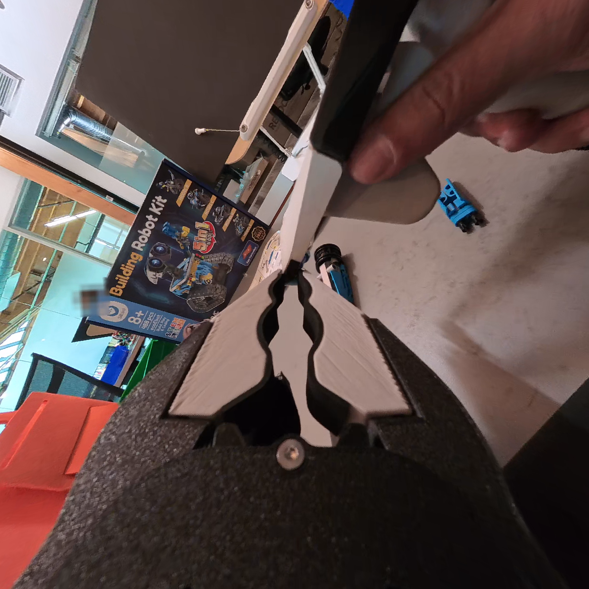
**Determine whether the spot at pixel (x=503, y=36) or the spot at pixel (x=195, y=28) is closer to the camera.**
The spot at pixel (x=503, y=36).

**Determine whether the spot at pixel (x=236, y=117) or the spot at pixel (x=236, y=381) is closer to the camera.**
The spot at pixel (x=236, y=381).

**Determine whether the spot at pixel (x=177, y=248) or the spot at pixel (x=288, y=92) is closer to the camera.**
The spot at pixel (x=177, y=248).

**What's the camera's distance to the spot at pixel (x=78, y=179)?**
1242 millimeters.

